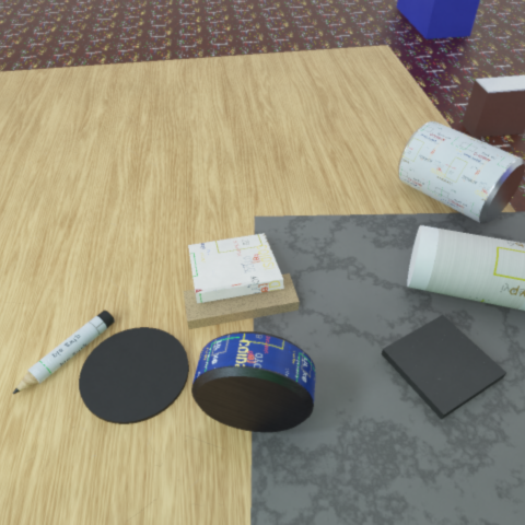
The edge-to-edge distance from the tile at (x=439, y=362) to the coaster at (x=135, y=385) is 0.162 m.
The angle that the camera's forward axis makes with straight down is 44°.
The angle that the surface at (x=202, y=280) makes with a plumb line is 78°.
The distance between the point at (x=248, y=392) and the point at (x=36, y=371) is 0.186 m.
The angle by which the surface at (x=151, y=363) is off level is 0°.
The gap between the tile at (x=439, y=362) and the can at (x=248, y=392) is 0.080 m.
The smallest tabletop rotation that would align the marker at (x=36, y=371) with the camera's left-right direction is 52°.
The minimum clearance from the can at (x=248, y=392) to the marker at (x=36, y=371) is 0.113 m.
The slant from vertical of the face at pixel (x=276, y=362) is 68°.
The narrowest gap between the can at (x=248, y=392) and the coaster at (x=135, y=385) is 0.030 m.
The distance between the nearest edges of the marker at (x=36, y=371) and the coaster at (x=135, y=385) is 0.007 m.
